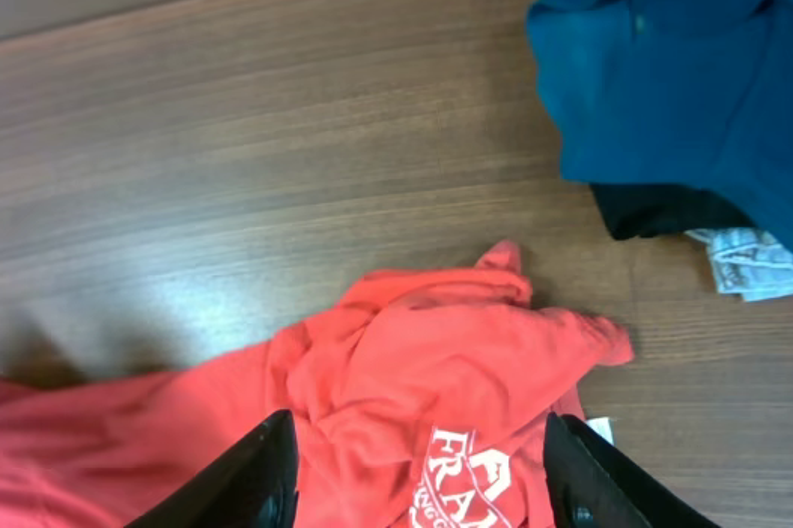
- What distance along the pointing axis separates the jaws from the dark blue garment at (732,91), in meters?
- About 0.215 meters.
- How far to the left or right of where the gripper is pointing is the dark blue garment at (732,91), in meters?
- Right: 0.167 meters.
